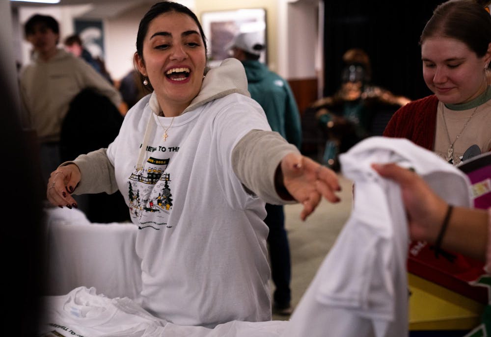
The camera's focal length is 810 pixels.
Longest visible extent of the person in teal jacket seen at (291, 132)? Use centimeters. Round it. 175 centimeters end to end.
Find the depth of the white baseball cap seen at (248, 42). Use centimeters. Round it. Roughly 498 centimeters from the viewpoint.
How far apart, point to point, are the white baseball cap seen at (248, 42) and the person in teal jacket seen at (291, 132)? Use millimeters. approx 638 millimeters
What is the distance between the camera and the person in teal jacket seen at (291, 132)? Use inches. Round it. The camera is 204 inches from the person in teal jacket seen at (291, 132).
